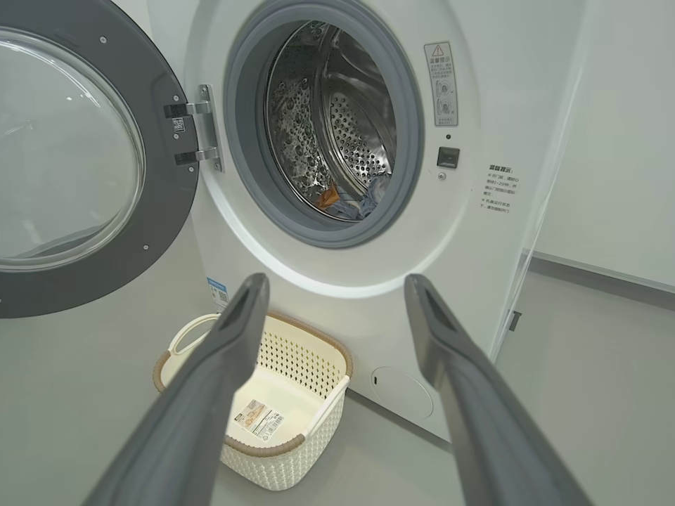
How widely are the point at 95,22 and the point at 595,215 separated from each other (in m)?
1.001

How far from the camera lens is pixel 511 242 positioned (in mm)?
341

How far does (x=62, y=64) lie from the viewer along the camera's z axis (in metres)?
0.359

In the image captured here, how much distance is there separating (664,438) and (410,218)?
22.63 inches

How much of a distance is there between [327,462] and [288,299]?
0.826 feet

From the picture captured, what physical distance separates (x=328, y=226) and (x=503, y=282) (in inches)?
9.51

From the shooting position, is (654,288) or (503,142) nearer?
(503,142)

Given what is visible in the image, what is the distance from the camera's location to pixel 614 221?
0.810 meters

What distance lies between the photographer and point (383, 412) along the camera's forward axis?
589mm

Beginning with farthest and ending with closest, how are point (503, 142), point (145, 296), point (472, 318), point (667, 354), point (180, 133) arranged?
point (145, 296) → point (667, 354) → point (180, 133) → point (472, 318) → point (503, 142)

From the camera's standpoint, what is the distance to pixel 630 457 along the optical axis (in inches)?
20.82

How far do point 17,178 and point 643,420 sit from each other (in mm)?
972

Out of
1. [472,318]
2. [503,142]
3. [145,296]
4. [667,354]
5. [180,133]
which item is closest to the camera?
[503,142]

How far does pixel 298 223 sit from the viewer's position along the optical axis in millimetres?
517

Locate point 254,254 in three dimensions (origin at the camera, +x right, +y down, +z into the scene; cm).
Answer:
(-13.9, 0.2, 57.6)

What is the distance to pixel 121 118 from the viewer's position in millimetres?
424

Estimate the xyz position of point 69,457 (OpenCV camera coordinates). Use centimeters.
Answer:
(-41.4, 31.7, 50.7)

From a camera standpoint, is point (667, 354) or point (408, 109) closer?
point (408, 109)

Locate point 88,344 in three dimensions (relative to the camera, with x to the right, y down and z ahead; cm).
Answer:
(-53.6, 19.7, 72.1)

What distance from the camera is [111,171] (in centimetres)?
43.8

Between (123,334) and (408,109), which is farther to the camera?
(123,334)

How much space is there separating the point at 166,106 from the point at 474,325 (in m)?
0.485

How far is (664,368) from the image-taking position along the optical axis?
2.233 ft
